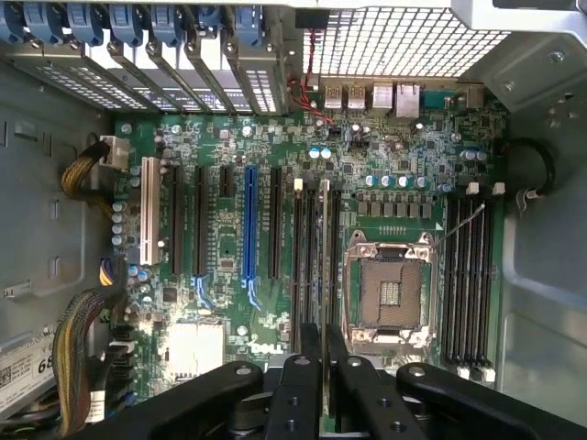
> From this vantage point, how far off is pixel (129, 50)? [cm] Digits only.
19.0
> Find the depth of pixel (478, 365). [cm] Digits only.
28.7
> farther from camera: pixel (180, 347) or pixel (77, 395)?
pixel (180, 347)
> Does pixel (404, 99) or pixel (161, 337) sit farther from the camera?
pixel (161, 337)
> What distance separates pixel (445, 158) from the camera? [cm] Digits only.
29.4
